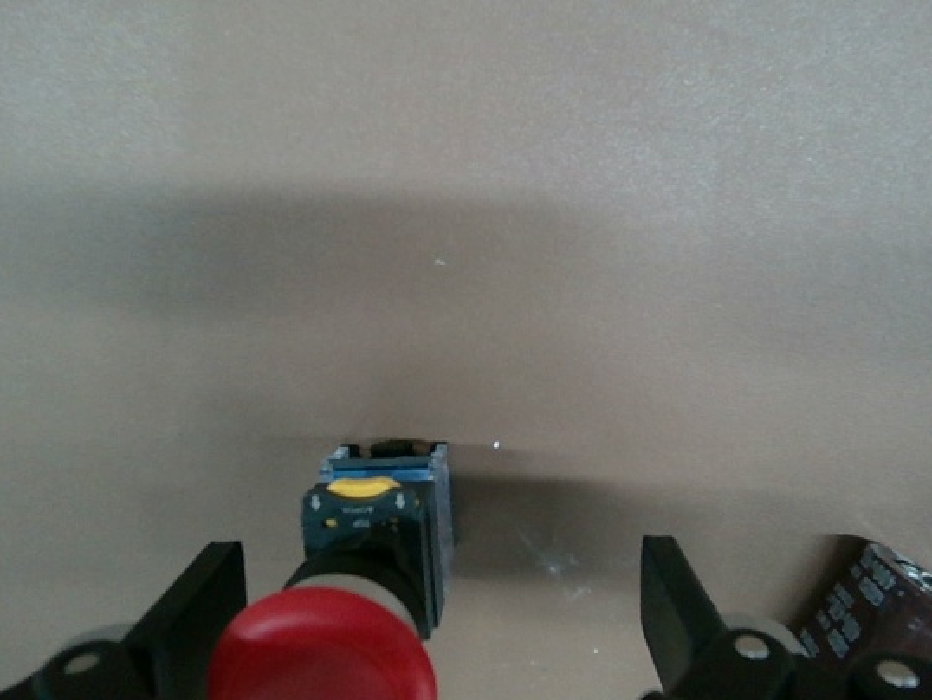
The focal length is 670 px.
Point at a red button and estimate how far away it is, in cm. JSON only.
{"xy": [324, 666], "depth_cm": 10.3}
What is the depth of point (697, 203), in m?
0.166
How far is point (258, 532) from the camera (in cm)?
18.6
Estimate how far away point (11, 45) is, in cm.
16.5
